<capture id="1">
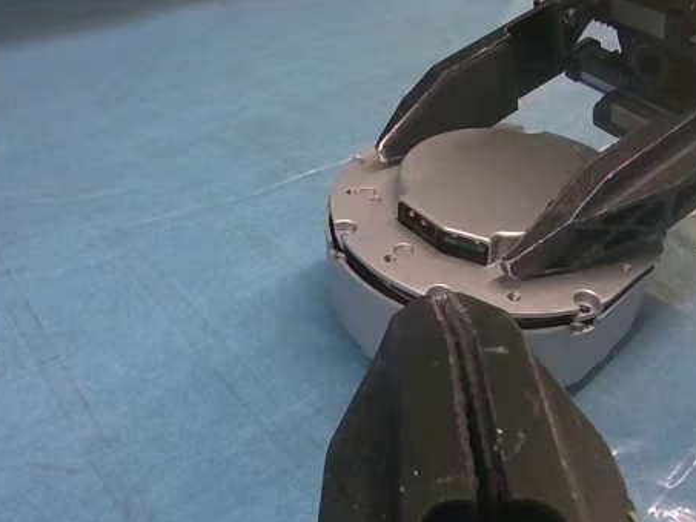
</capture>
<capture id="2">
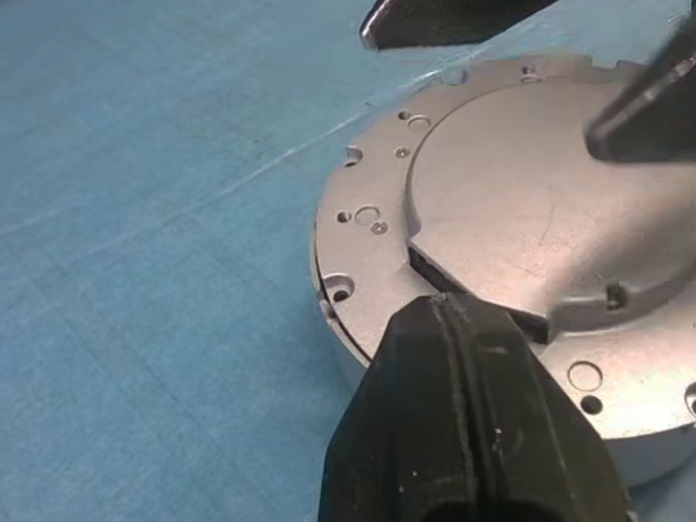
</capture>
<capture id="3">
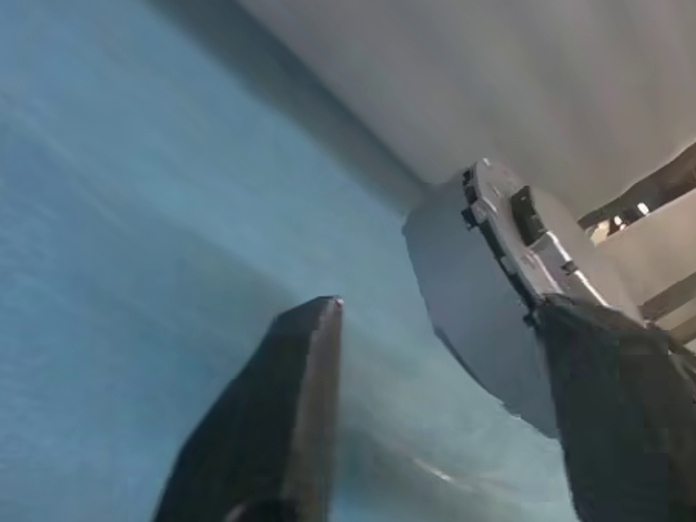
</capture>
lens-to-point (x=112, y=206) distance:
22.2 centimeters
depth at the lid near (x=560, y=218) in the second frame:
10.6 centimeters
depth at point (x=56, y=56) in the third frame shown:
26.1 centimeters
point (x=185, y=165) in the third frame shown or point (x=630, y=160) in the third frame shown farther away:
point (x=630, y=160) in the third frame shown
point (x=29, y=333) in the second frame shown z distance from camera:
16.8 centimeters
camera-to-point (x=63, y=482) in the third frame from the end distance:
15.0 centimeters
